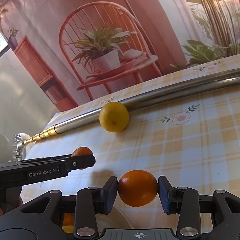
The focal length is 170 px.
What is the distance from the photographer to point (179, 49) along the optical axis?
634mm

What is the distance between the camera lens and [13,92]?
3.820 ft

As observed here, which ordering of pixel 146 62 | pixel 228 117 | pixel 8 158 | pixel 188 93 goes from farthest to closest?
pixel 8 158 → pixel 146 62 → pixel 188 93 → pixel 228 117

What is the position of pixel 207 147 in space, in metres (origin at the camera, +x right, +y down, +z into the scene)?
(0.109, 0.033, 0.198)

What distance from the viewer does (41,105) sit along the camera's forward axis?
128.6 centimetres

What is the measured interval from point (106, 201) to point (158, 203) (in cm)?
11.4

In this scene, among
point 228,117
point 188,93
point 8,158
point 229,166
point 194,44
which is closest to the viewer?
point 229,166

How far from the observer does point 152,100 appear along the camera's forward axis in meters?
0.323

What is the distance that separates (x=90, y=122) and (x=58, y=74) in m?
0.616

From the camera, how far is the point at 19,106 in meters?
1.217

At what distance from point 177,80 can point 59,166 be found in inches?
11.83

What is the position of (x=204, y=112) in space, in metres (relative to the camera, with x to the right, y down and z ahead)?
(0.128, -0.014, 0.247)

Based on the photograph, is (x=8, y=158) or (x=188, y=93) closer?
(x=188, y=93)

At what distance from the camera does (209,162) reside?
181mm

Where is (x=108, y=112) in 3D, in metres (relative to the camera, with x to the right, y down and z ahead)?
(-0.020, -0.013, 0.308)

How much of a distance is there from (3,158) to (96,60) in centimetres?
115.9

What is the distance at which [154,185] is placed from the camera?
0.411 ft

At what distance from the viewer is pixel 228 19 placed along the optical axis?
45.8cm

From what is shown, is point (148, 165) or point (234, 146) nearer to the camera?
point (234, 146)

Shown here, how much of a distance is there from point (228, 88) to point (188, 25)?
42.4 cm

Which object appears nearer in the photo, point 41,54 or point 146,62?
point 146,62

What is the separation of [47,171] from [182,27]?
63.9 cm

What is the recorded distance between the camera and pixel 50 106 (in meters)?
1.315
